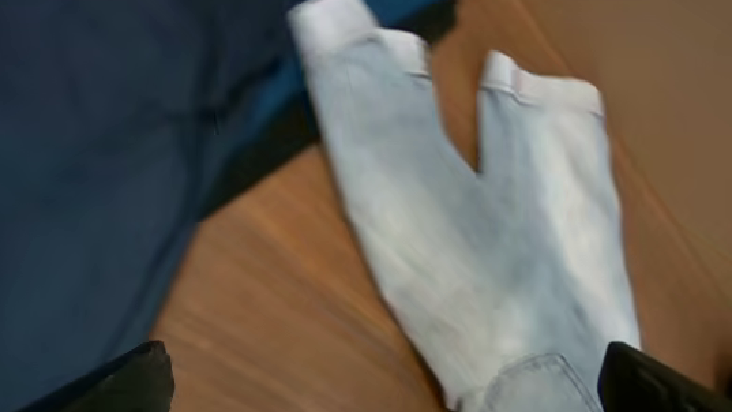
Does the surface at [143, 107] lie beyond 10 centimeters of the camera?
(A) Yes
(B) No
A
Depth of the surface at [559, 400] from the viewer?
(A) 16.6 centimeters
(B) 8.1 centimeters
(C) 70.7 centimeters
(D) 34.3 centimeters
D
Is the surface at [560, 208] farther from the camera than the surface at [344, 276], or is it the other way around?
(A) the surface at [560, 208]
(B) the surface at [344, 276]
A
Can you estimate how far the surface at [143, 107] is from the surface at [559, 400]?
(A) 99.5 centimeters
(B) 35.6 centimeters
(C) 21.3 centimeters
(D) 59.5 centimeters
B
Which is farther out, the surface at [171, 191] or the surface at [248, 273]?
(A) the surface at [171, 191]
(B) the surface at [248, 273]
B
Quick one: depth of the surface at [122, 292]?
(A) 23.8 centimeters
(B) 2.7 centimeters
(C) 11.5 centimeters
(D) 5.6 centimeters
A
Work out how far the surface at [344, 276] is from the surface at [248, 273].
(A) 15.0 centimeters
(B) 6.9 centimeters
B
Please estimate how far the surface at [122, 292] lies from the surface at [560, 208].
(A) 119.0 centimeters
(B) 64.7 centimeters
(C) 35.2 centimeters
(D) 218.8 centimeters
C
